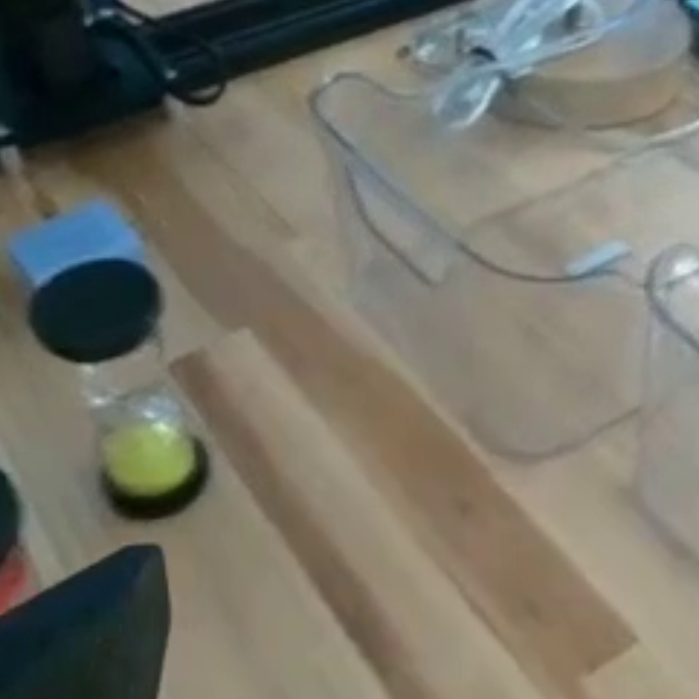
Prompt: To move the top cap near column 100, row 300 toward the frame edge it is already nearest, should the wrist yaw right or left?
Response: right

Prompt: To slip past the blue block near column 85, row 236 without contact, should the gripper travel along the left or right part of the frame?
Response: right

